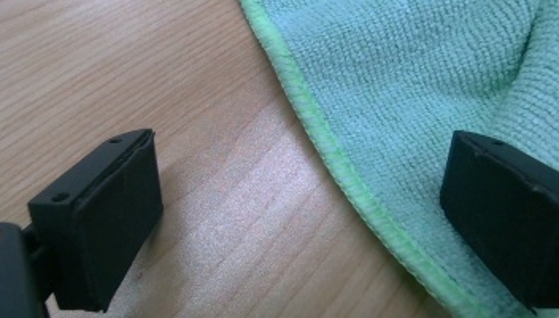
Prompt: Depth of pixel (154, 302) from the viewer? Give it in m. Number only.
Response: 0.090

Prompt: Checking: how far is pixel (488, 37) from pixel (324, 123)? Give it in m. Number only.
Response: 0.057

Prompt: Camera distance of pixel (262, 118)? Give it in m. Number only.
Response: 0.113

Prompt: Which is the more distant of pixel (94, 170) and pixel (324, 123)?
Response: pixel (324, 123)

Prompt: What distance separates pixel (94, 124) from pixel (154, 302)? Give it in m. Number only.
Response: 0.059

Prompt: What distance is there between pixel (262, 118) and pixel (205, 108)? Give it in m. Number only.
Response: 0.019

